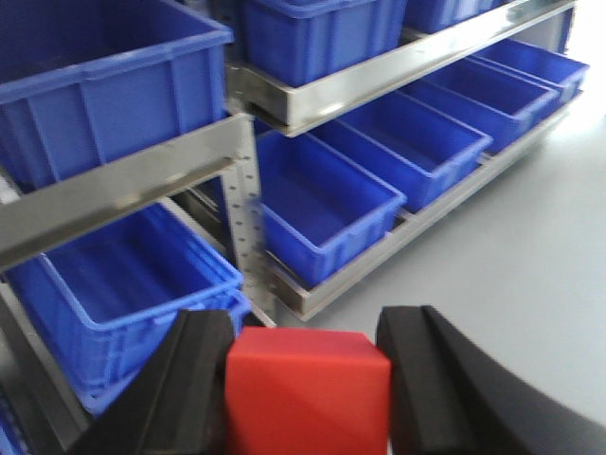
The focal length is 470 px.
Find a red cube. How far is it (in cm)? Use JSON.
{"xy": [308, 391], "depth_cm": 9.7}
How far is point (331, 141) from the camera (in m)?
1.62
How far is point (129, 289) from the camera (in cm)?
108.9
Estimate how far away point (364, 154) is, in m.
1.53
